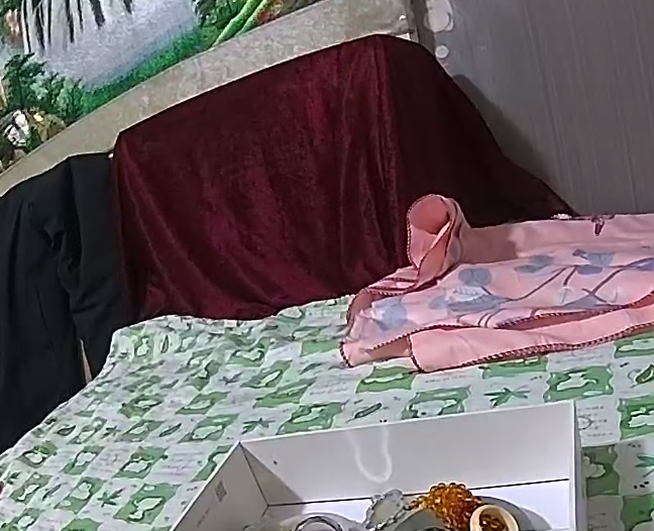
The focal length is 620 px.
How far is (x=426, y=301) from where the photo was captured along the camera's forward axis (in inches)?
22.27

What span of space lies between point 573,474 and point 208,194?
2.087 ft

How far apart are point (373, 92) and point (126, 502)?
464 mm

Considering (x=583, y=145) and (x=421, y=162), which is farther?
(x=583, y=145)

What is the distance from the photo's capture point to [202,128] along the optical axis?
0.760 meters

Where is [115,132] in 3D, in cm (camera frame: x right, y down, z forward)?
(-38.3, -24.4, 104.5)

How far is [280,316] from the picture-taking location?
70.4cm

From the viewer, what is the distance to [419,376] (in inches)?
17.57

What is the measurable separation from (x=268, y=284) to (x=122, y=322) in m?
0.276

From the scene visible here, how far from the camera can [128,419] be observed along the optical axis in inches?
22.74

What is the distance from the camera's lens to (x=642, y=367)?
35.5cm

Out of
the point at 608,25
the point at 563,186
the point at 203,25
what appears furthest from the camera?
the point at 203,25

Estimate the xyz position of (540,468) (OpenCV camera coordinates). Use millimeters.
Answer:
(103, 99, 277)

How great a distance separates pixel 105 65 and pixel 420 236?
70.7cm

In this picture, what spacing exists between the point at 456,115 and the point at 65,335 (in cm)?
72.5

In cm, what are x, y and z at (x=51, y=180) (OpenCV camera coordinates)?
(-49.0, -16.8, 101.5)

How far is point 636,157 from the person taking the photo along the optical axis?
0.744 m

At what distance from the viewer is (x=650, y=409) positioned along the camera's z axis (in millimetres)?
307

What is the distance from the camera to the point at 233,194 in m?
0.759

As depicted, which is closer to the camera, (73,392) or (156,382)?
(156,382)

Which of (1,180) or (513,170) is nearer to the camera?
(513,170)

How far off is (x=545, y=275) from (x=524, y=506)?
303mm

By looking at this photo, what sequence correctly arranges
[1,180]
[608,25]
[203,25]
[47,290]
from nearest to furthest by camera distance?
[608,25] → [203,25] → [47,290] → [1,180]
